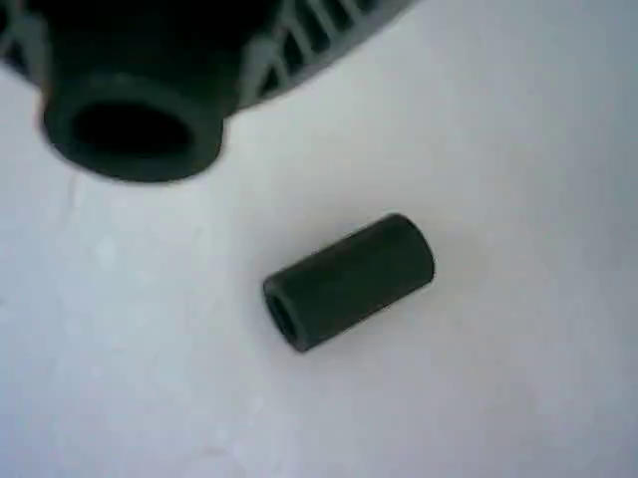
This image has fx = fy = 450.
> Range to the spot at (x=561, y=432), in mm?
I'd say 222 mm.
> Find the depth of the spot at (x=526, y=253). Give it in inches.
8.6 in or so.
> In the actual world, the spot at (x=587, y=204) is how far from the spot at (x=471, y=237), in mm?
54 mm or so.
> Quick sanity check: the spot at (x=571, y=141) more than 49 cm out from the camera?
no
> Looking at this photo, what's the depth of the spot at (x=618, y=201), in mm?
The spot at (x=618, y=201) sits about 209 mm away.
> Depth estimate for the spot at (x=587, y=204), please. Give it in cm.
21.1 cm from the camera.
